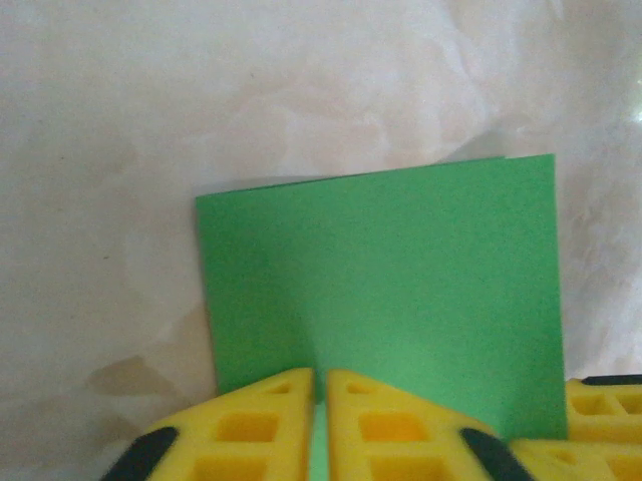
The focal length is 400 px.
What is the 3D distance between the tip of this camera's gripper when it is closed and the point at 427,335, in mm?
30

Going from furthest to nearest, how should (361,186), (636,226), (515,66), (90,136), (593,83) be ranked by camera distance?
(636,226), (593,83), (515,66), (361,186), (90,136)

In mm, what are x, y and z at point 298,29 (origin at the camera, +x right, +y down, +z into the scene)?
(-3, -42, 76)

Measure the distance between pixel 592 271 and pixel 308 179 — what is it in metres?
0.159

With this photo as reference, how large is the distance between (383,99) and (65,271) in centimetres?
7.3

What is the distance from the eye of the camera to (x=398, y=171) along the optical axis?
9.0 cm

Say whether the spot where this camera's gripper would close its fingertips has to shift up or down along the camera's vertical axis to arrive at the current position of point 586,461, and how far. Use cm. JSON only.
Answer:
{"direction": "down", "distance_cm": 2.2}

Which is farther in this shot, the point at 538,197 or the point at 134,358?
the point at 538,197

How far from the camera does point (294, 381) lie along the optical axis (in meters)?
0.081

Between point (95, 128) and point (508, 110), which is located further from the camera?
point (508, 110)

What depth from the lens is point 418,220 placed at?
92 mm

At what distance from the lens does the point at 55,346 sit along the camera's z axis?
6.3cm

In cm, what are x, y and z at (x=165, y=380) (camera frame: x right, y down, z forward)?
(-2.8, 2.6, 7.4)

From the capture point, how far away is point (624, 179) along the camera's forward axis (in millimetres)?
178

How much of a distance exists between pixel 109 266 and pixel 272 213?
0.030m

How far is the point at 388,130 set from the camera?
9.4 centimetres

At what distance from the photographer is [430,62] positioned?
0.097m

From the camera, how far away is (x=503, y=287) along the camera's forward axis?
0.329ft

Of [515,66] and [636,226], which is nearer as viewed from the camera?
[515,66]

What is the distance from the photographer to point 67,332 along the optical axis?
64 mm

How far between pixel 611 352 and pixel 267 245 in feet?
0.732

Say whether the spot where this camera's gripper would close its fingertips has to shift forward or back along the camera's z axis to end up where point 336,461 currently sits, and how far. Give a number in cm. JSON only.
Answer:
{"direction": "back", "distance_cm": 3.6}

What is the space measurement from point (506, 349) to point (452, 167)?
0.165ft

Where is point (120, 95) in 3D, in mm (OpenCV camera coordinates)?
(-30, -23, 62)

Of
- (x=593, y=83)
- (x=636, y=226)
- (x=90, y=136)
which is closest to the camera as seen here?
(x=90, y=136)

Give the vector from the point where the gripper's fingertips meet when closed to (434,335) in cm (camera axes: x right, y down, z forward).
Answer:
(2.9, -1.2, 0.3)

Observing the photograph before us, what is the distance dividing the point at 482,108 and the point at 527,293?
0.173ft
